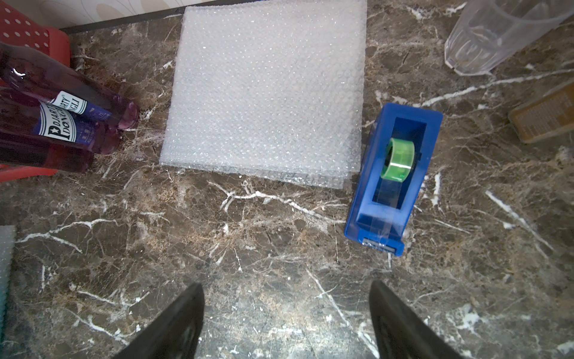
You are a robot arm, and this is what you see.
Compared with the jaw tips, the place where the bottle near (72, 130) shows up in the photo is higher.
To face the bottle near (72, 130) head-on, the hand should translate 32.0 cm left and 1.4 cm up.
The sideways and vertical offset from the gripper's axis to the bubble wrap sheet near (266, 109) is 3.3 cm left and 3.9 cm up.
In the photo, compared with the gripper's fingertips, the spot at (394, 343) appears lower.
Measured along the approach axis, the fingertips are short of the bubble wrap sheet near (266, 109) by 26.0 cm.
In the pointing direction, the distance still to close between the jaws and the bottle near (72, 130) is 23.2 cm.
